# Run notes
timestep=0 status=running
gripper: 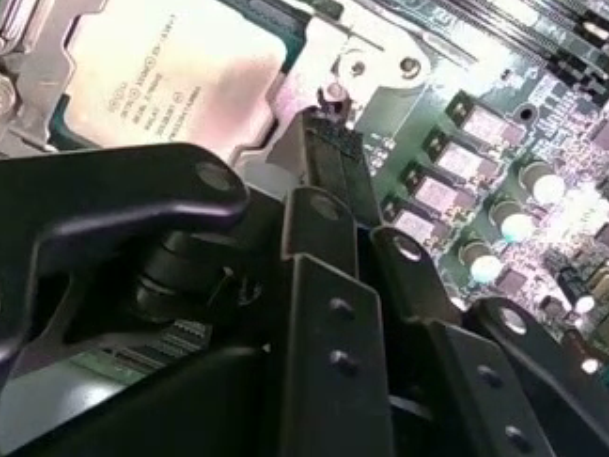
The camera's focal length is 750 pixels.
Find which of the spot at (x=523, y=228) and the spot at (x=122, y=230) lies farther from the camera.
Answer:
spot at (x=523, y=228)
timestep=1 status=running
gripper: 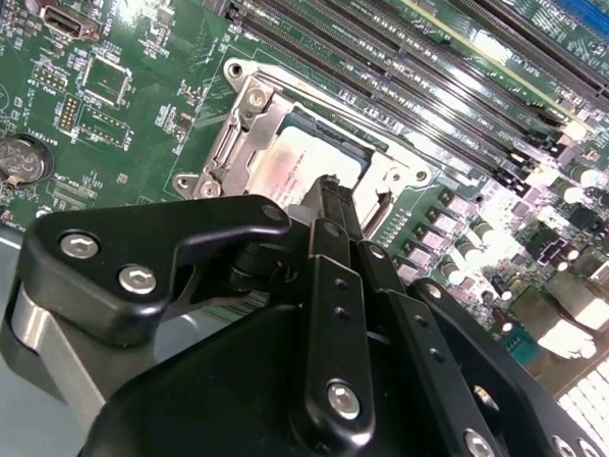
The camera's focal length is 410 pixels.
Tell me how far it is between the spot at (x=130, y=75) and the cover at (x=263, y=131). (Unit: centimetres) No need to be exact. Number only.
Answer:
6
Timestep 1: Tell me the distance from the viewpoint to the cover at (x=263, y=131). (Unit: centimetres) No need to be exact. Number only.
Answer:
17
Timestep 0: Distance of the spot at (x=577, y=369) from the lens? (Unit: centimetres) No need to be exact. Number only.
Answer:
12
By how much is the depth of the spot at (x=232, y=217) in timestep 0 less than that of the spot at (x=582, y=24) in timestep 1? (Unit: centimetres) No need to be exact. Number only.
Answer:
5
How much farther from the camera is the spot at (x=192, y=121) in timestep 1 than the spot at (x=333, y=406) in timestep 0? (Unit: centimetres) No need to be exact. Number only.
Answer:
9
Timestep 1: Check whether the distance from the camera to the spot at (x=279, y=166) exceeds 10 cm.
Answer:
yes
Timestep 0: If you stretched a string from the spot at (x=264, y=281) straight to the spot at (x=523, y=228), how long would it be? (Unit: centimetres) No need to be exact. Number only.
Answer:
10
